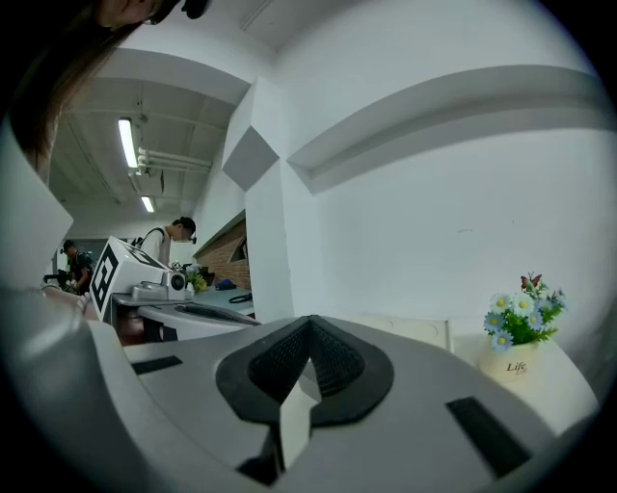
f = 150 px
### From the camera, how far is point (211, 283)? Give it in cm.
Point (211, 283) appears at a camera distance of 216 centimetres.

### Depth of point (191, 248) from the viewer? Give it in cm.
By my estimate, point (191, 248) is 419 centimetres from the camera.

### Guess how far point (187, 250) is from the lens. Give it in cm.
The range from the camera to point (187, 250) is 409 centimetres.

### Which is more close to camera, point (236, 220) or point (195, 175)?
Comparing how far point (236, 220) and point (195, 175) are from the camera, the nearer is point (236, 220).

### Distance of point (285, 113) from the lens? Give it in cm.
Along the camera's viewing axis, point (285, 113) is 63 centimetres out.

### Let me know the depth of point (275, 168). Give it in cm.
Looking through the camera, point (275, 168) is about 65 centimetres away.

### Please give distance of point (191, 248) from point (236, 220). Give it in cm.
The straight-line distance between point (191, 248) and point (236, 220) is 443 centimetres.

